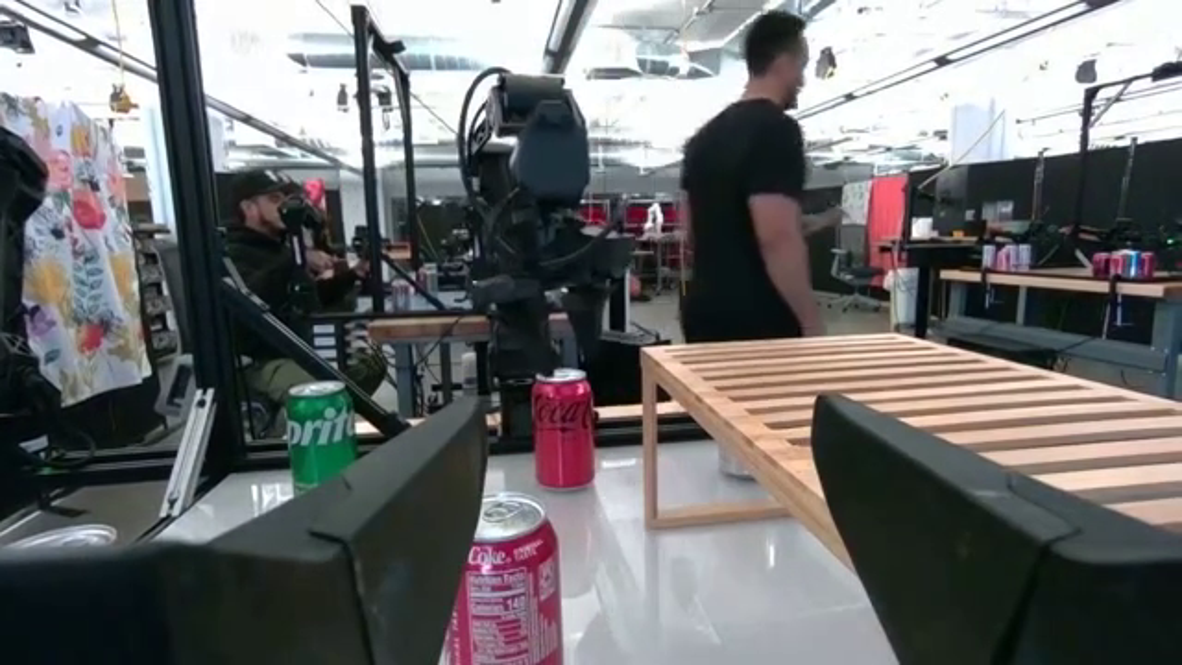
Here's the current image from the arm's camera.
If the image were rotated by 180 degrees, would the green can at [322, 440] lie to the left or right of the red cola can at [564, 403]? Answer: Right
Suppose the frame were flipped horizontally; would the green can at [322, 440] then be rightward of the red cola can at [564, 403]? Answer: Yes
